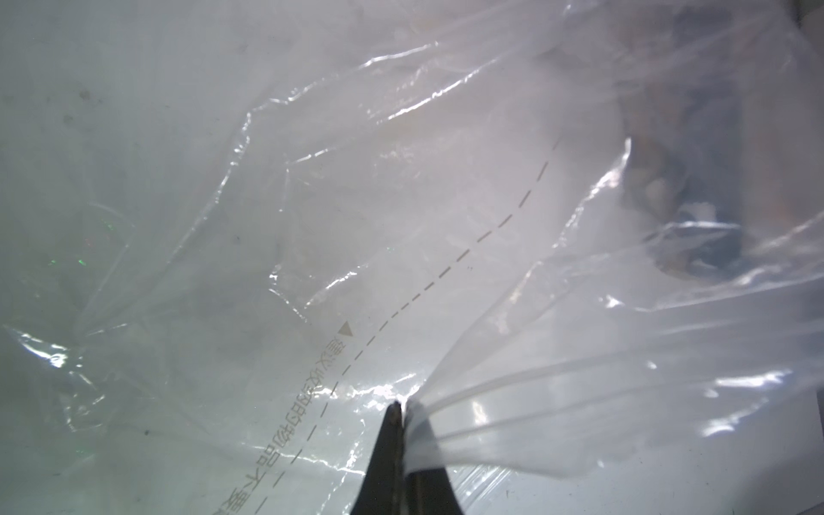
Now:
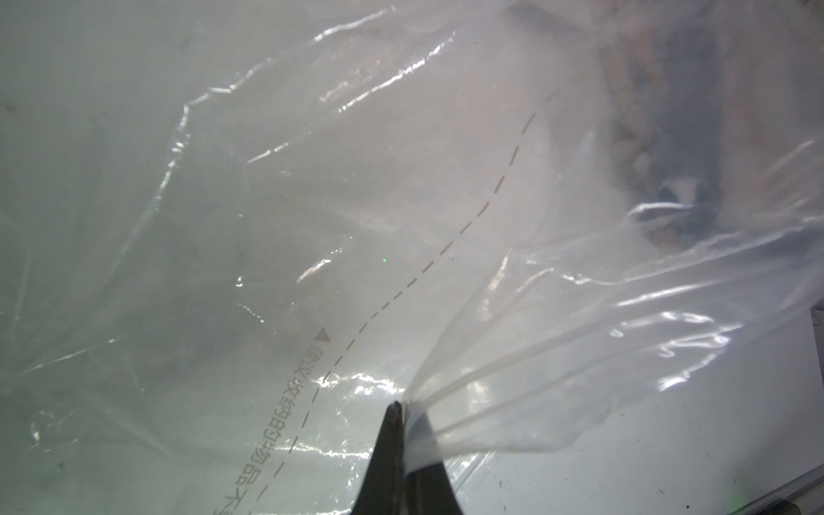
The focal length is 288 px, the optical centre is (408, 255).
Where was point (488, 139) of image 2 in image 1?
[510, 161]
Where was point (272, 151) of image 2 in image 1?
[312, 155]
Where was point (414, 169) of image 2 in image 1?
[440, 182]
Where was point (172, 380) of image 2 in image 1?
[207, 356]
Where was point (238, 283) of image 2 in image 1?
[273, 274]
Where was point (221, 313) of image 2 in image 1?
[256, 298]
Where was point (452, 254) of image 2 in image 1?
[471, 265]
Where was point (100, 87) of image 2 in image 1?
[174, 88]
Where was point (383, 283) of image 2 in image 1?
[405, 285]
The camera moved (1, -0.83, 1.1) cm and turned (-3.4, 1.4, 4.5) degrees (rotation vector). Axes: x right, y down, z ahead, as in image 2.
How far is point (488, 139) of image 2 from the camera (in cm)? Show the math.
Same point in image 1: (510, 161)
Lens distortion: small
With the camera's turn undone = (510, 161) rotated by (3.4, -1.4, -4.5) degrees = (496, 135)
Parallax in x = 496 - 488 = 8 px, too small to triangulate
Depth ≈ 21.5 cm
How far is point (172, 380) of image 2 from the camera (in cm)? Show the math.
Same point in image 1: (207, 356)
Lens distortion: small
With the camera's turn undone = (207, 356) rotated by (3.4, -1.4, -4.5) degrees = (209, 354)
Parallax in x = 209 - 172 = 37 px
Pixels from centre = 209 - 408 = -199 px
Depth = (focal length × move right - pixels from centre × move ahead) / parallax = (288 × 1 - (-199) × 1.1) / 37 = (288 - (-218.9)) / 37 = 506.9 / 37 = 13.7 cm
